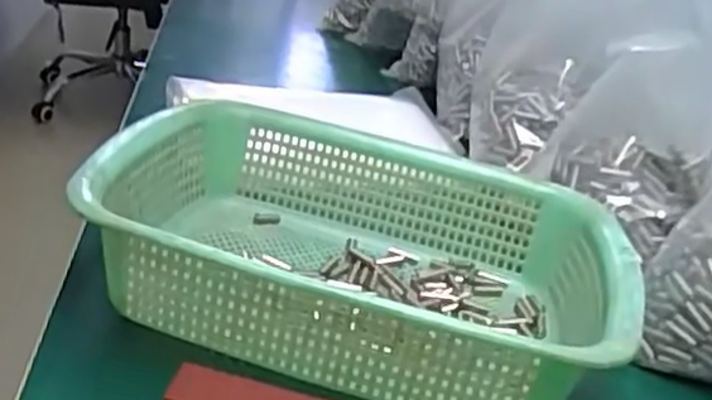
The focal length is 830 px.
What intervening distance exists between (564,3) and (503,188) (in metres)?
0.248

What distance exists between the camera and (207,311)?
0.415 m

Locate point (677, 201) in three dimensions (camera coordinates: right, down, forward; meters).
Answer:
(0.219, 0.001, 0.573)

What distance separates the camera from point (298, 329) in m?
0.407

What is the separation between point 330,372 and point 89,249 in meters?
0.160

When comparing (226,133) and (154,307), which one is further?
(226,133)

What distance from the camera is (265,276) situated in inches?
15.11

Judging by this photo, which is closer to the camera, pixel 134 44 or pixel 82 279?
pixel 82 279

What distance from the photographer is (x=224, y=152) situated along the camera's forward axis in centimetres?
58.8

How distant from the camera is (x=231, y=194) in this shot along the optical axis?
1.939ft

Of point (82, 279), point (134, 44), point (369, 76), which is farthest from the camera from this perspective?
point (134, 44)

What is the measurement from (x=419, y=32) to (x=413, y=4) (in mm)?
46

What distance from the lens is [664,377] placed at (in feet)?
1.702

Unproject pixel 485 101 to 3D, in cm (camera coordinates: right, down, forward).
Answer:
(11.2, -8.6, 72.4)

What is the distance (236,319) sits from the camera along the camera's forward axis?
1.352 feet

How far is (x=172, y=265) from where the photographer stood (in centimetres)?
40.6

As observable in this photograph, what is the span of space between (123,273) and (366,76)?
2.165 feet

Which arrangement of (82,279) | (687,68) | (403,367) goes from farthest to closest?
1. (687,68)
2. (82,279)
3. (403,367)

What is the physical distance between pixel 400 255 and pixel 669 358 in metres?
0.182

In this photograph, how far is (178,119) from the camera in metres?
0.533

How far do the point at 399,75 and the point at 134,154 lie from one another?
0.537 metres

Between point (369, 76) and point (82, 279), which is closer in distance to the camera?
point (82, 279)

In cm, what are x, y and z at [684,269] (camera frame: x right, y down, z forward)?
(19.6, 4.1, 50.3)
